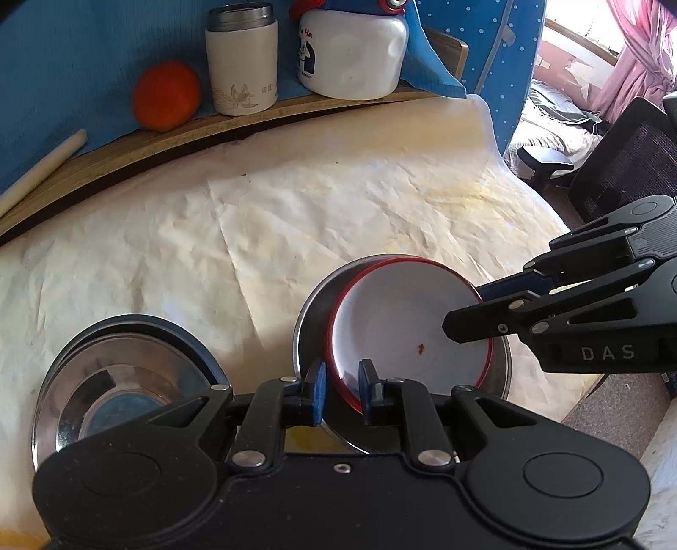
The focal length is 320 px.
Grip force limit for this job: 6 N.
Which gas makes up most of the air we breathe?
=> Nitrogen
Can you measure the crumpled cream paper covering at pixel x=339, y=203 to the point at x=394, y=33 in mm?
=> 179 millimetres
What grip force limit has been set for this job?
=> 6 N
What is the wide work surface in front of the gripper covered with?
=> A wrinkled cream-coloured sheet
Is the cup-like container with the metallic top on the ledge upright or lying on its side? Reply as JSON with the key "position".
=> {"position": "upright"}
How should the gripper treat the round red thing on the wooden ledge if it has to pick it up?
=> Close the jaws slowly and gently around its sides so it isn't squashed and doesn't roll off.
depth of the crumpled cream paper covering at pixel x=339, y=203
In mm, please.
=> 288 millimetres
